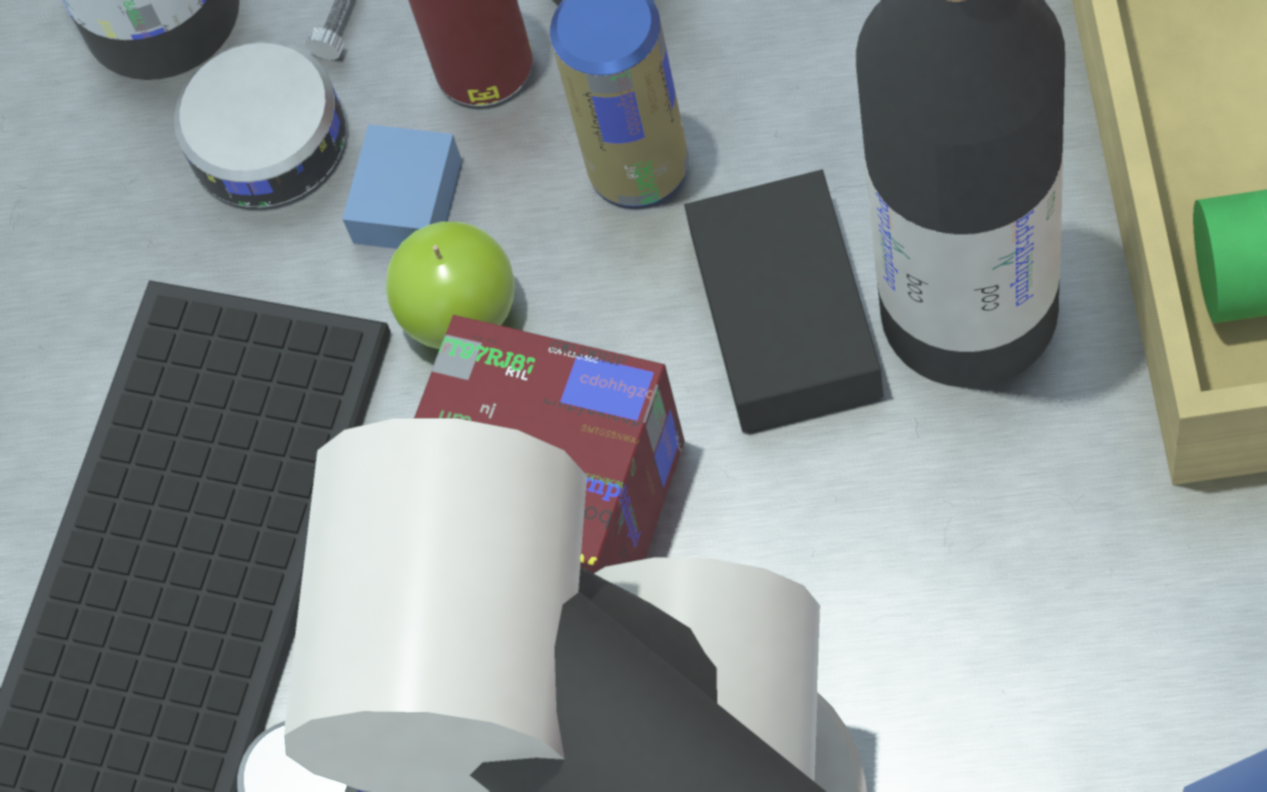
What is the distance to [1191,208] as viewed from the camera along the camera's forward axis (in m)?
1.394

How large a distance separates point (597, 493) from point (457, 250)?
6.54 inches

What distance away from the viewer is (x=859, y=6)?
1473 mm

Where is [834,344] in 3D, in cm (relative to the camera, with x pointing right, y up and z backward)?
(9.7, 2.5, -135.4)

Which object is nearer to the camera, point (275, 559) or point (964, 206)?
point (964, 206)

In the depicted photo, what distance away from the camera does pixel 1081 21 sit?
1.428m

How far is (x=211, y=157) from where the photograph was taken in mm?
1440

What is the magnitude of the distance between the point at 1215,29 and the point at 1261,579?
0.302 meters

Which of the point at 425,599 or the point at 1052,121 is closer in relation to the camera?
the point at 425,599

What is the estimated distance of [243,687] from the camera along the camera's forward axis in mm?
1331

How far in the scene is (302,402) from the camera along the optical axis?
1395 mm

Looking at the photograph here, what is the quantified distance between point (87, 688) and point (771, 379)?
359mm

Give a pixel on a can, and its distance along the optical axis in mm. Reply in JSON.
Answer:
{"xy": [259, 124], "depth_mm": 1446}

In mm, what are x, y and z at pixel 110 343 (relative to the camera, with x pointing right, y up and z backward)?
(-269, 27, -1441)

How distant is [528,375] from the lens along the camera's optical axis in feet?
4.282

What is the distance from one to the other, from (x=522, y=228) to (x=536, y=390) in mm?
163

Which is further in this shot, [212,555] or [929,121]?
[212,555]

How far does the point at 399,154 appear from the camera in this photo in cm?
143.8
